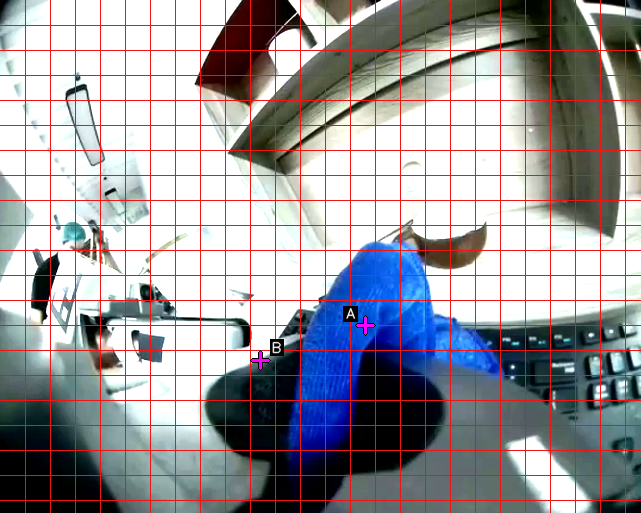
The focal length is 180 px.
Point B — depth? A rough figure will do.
2 in.
